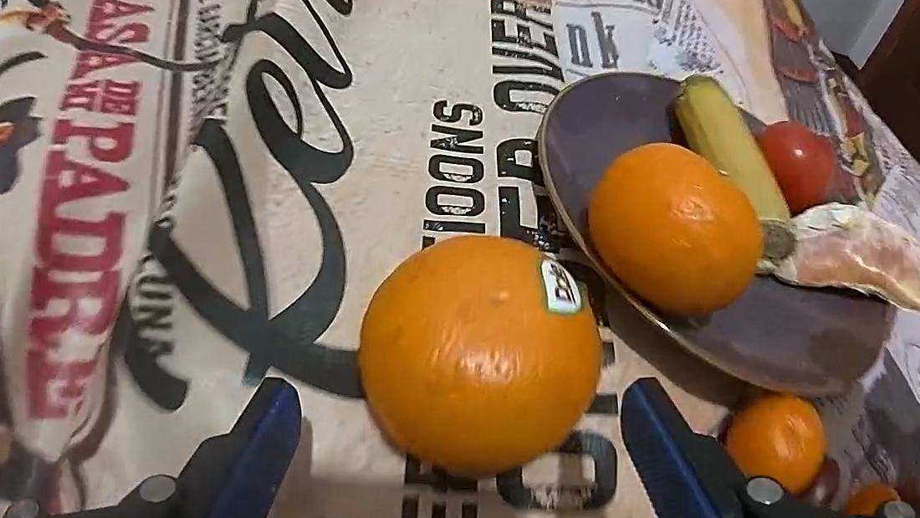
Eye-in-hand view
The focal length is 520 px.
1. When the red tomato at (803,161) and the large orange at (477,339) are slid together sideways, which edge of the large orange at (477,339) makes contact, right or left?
right
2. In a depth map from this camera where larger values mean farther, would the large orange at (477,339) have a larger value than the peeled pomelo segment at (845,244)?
no
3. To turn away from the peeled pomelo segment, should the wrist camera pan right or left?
left
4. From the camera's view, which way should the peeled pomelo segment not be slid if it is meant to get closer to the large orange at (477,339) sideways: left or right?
right
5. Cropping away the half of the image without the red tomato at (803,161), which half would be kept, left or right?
right
